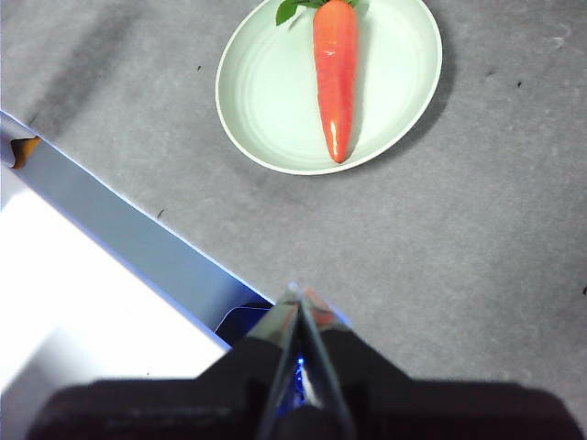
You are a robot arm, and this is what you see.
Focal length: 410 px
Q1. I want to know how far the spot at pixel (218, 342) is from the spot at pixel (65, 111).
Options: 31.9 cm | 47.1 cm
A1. 31.9 cm

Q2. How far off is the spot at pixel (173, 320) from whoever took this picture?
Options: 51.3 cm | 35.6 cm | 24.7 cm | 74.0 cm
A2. 35.6 cm

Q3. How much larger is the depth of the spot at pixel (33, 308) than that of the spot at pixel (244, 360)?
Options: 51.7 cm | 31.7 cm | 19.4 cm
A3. 31.7 cm

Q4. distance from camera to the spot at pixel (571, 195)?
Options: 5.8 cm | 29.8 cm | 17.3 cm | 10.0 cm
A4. 29.8 cm

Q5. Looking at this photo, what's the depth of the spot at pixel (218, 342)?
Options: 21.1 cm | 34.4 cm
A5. 34.4 cm

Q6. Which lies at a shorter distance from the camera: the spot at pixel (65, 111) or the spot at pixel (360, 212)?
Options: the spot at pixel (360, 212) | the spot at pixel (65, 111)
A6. the spot at pixel (360, 212)

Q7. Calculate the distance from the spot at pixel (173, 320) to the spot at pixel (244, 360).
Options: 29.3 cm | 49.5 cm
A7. 29.3 cm

